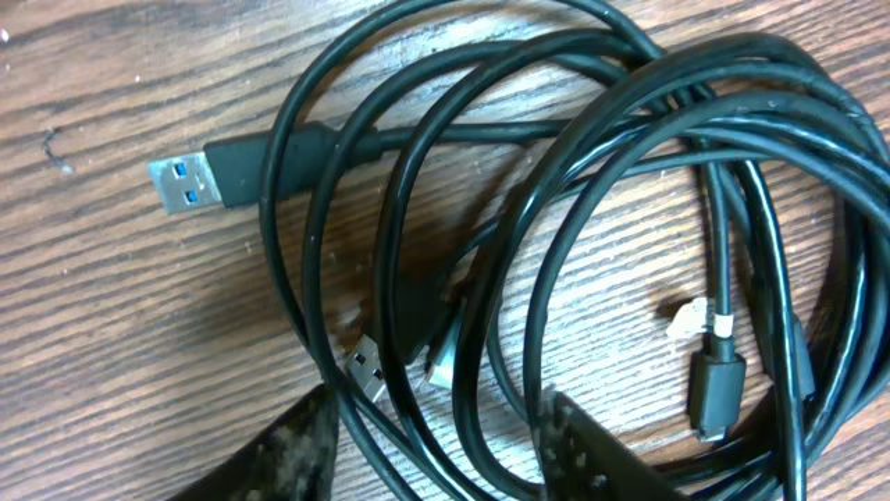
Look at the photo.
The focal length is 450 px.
> Which way, right or left, would the silver USB plug @ [184, 180] travel in the picture if someone kicked it straight away from the smaller plug @ [718, 376]?
left
> An arrow drawn on the photo from the silver USB plug @ [184, 180] to the smaller plug @ [718, 376] points which way horizontally, left or right?
right
> If you rotated this photo by 180 degrees, would the smaller plug @ [718, 376] be the higher of the two, compared with the silver USB plug @ [184, 180]?
yes
